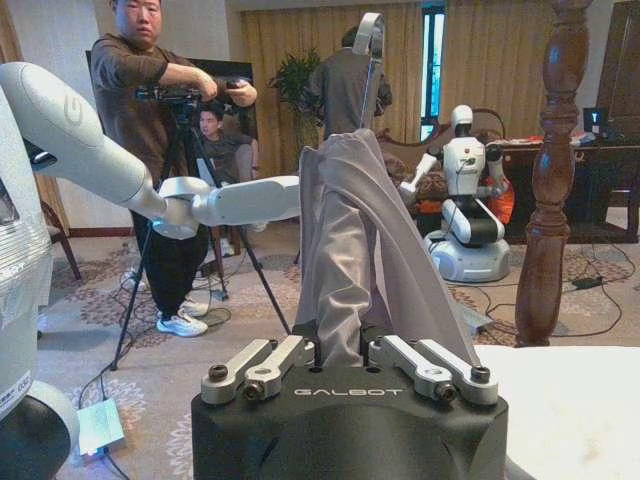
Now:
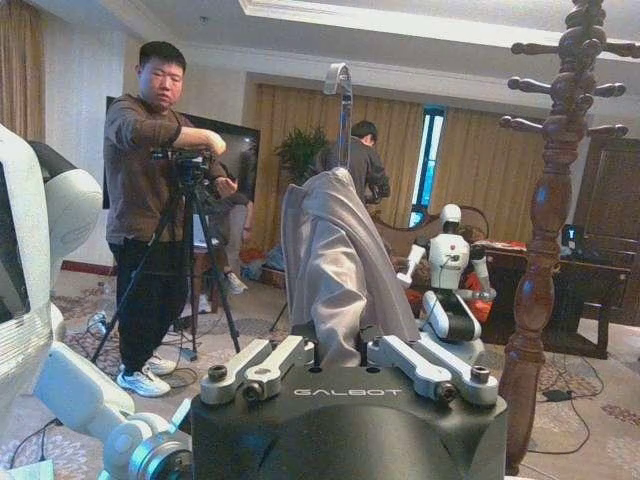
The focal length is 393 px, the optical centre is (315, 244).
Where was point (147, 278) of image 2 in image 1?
hidden
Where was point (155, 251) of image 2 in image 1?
hidden
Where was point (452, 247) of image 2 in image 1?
[466, 151]
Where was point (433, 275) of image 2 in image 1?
[450, 183]
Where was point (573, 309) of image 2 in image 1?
[599, 194]
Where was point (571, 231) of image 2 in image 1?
[594, 114]
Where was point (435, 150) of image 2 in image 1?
[439, 53]
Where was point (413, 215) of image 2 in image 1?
[423, 129]
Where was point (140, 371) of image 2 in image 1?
[176, 315]
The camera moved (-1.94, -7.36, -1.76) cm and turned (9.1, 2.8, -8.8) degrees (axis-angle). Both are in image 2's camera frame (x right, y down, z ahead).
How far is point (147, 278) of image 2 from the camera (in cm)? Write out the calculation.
Match in image 1: hidden, so can't triangulate
Depth by eye ≈ 181.9 cm
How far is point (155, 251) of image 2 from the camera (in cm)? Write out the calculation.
Match in image 1: hidden, so can't triangulate
Depth by eye ≈ 179.9 cm
